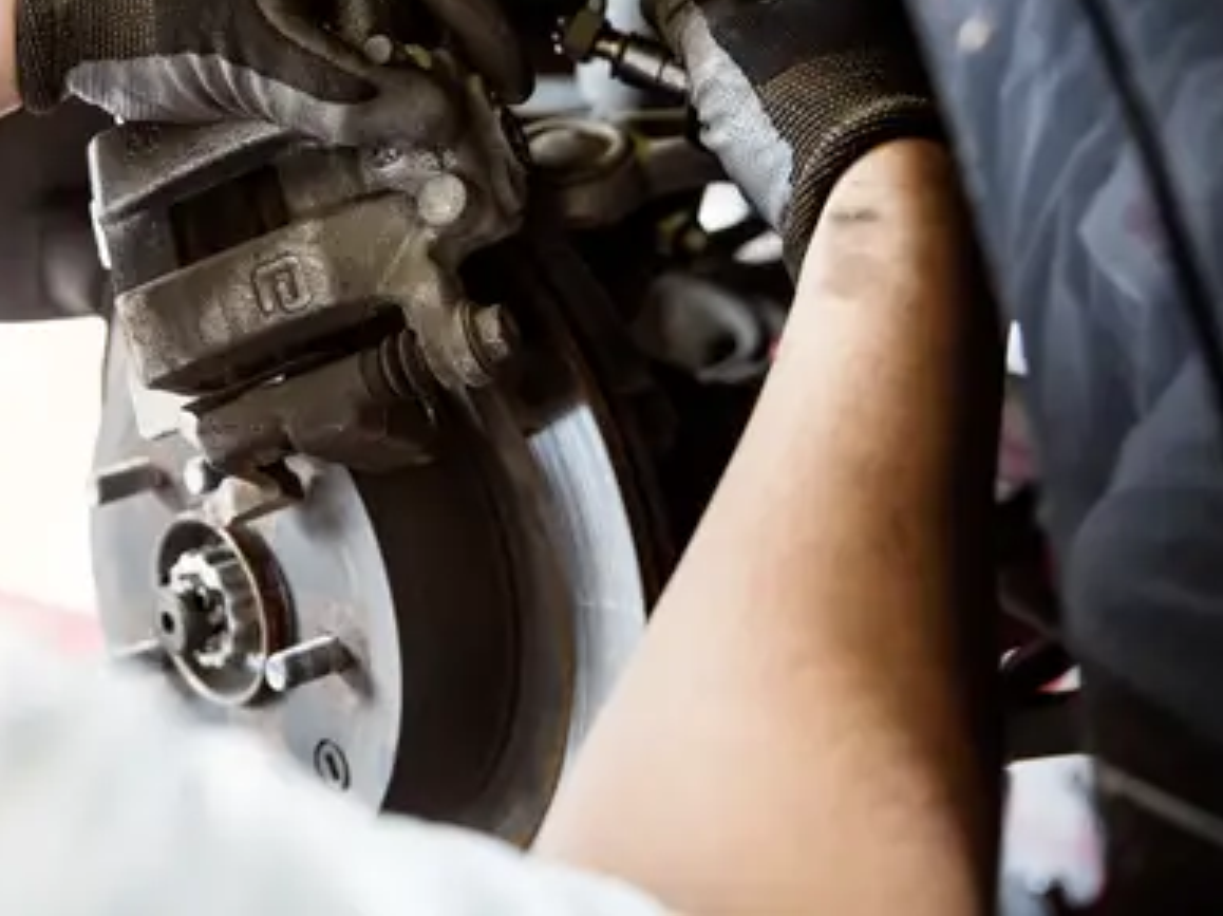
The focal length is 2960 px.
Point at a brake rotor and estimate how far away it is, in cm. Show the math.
Location: (391, 597)
Endpoints: (99, 565), (644, 616)
Span in the image = √((644 − 99)² + (616 − 565)²) = 547 px
Real span ≈ 19.5 cm
Depth = focal length × real span / span in the image = 2960 × 19.5 / 547 = 105.5 cm
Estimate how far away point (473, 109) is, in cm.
94.5
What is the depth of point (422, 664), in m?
1.04
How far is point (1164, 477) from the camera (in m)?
0.72
